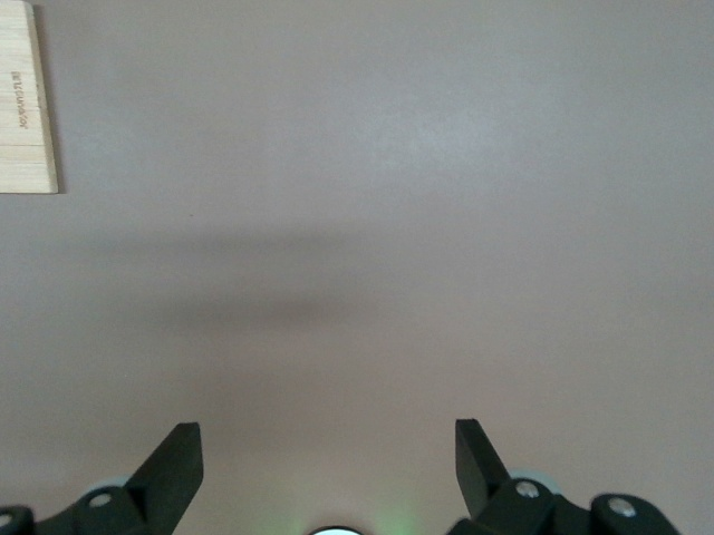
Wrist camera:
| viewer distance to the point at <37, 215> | 61 cm. |
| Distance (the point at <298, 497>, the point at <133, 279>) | 43 cm. |
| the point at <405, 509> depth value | 71 cm. |
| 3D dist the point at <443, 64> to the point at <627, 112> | 26 cm. |
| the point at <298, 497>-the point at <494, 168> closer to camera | The point at <494, 168>. |
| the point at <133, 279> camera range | 63 cm. |
